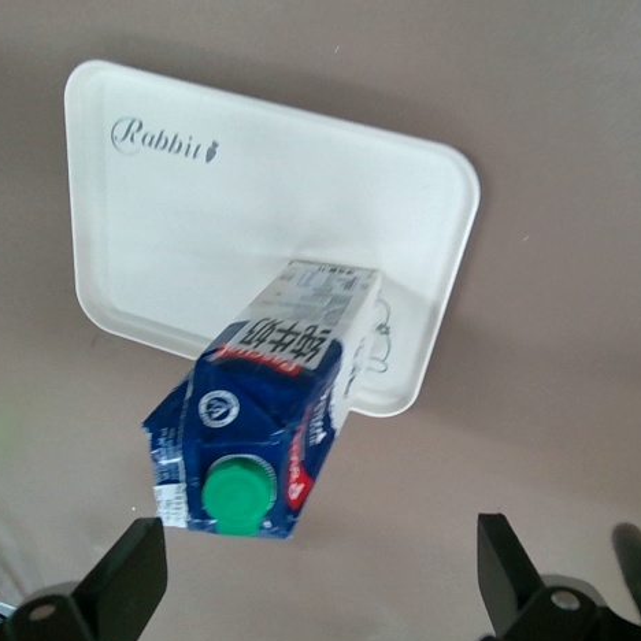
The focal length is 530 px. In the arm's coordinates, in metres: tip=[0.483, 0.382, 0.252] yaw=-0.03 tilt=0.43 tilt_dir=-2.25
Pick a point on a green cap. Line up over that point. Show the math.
Green cap: at (239, 492)
Where the gripper would land: (428, 268)
Error right in the image ≈ -0.056 m
Error up in the image ≈ -0.043 m
Image right, in the arm's axes = (cos(yaw), sin(yaw)) = (cos(-0.03), sin(-0.03)) = (1.000, -0.030)
Image up, in the arm's axes = (-sin(yaw), cos(yaw)) = (0.030, 1.000)
Move = error right · image right + error up · image up = -0.056 · (1.000, -0.030) + (-0.043) · (0.030, 1.000) = (-0.057, -0.041) m
Target = tip + move = (0.483, 0.382) + (-0.057, -0.041) = (0.426, 0.341) m
Distance to move = √((-0.057)² + (-0.041)²) = 0.070 m
Lined up before moving (within 0.02 m)? 0.070 ≥ 0.02, so no
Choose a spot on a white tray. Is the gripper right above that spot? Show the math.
White tray: at (181, 236)
Where the gripper would land: (428, 268)
Error right in the image ≈ -0.193 m
Error up in the image ≈ 0.012 m
Image right, in the arm's axes = (cos(yaw), sin(yaw)) = (cos(-0.03), sin(-0.03)) = (1.000, -0.030)
Image up, in the arm's axes = (-sin(yaw), cos(yaw)) = (0.030, 1.000)
Move = error right · image right + error up · image up = -0.193 · (1.000, -0.030) + 0.012 · (0.030, 1.000) = (-0.193, 0.018) m
Target = tip + move = (0.483, 0.382) + (-0.193, 0.018) = (0.290, 0.400) m
Distance to move = √((-0.193)² + 0.018²) = 0.194 m
Lined up (within 0.02 m)? 0.194 ≥ 0.02, so no
